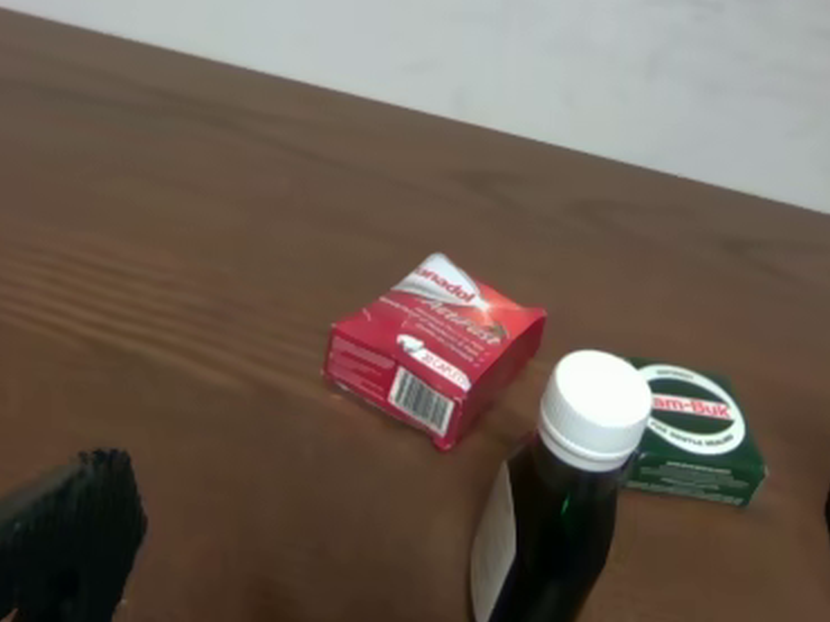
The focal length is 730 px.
1. Distance from the end of the fingers to the bottle, please. (Unit: centimetres)
The fingertips are 13 centimetres from the bottle.
2. Distance from the end of the fingers to the red box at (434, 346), please. (Unit: centimetres)
The fingertips are 22 centimetres from the red box.
3. Distance from the end of the fingers to the white cap, please. (Unit: centimetres)
The fingertips are 12 centimetres from the white cap.
